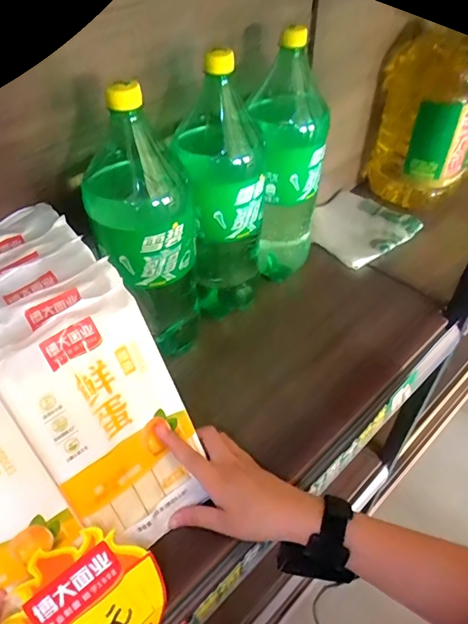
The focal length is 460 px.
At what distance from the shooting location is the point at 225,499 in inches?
17.17

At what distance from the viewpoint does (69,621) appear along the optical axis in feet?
1.235

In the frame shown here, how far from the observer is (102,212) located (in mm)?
432

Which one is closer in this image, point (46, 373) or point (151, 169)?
point (46, 373)

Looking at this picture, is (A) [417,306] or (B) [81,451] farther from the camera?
(A) [417,306]

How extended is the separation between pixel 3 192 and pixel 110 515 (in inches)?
12.23

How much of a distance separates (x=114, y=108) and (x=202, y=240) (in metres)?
0.185

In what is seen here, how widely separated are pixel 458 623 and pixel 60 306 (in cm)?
41.4

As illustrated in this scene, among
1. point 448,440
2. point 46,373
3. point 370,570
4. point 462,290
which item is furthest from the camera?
point 448,440

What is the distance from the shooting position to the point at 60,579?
1.240 ft

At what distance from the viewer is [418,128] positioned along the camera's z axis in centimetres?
76.2

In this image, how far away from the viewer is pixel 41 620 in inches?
14.46

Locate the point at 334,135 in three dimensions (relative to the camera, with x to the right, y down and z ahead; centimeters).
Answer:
(18.6, -32.7, 86.0)

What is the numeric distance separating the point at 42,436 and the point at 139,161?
0.248 m

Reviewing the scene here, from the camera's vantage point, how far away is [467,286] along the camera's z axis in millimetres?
625

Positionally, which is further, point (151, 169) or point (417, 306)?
point (417, 306)

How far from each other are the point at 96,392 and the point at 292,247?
1.216 feet

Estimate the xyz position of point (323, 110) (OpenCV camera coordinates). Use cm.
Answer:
(10.5, -23.5, 54.1)

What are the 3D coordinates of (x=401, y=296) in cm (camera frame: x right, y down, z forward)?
(23.5, -2.2, 64.9)

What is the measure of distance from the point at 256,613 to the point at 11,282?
2.352ft

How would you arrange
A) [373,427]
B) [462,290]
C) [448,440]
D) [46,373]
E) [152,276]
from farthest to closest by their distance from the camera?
[448,440] → [462,290] → [373,427] → [152,276] → [46,373]

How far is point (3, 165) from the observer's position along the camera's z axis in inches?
16.48

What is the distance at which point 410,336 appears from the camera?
2.100 ft
